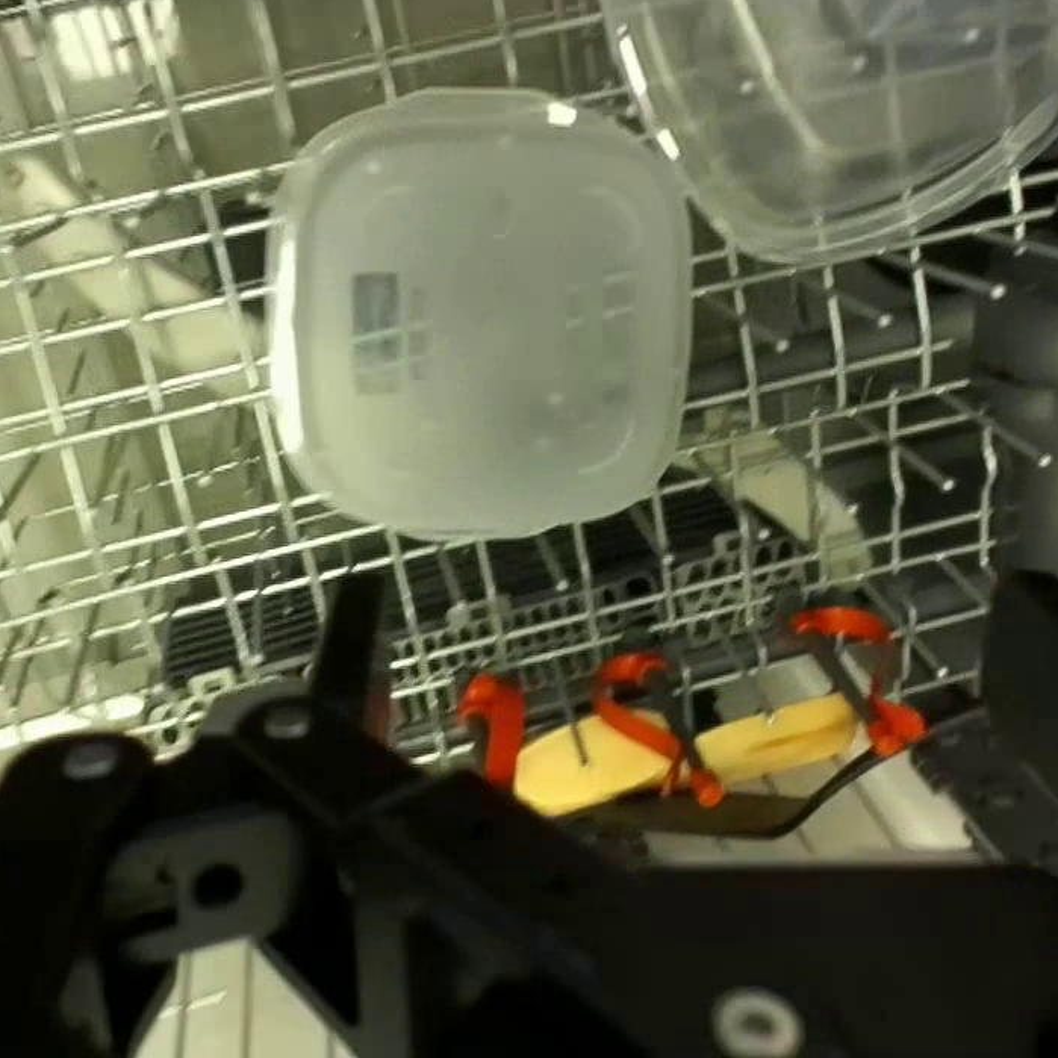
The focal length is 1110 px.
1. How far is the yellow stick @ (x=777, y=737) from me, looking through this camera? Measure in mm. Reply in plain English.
The camera sees the yellow stick @ (x=777, y=737) at a depth of 572 millimetres.
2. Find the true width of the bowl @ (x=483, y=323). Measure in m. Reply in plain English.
To fit around the bowl @ (x=483, y=323), the fingers should spread 0.147 metres.
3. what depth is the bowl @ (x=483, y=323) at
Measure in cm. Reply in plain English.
The camera is separated from the bowl @ (x=483, y=323) by 38.3 centimetres.
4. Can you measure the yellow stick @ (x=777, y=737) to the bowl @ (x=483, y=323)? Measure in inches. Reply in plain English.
The distance separating the yellow stick @ (x=777, y=737) and the bowl @ (x=483, y=323) is roughly 11.9 inches.
